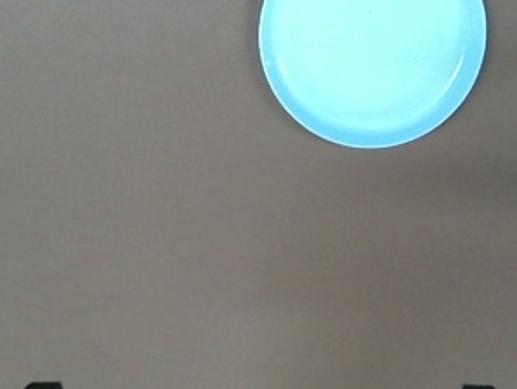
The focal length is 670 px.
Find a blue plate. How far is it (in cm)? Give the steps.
Position in the image: (373, 18)
Endpoints: (261, 32), (484, 32)
Size in pixels = 484 - 261 = 223 px
Physical size ≈ 18.3 cm
Distance = focal length × physical size / size in pixels = 670 × 18.3 / 223 = 55.0 cm
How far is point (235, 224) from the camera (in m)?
0.618
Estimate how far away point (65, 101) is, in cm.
59.4
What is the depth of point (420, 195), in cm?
60.2
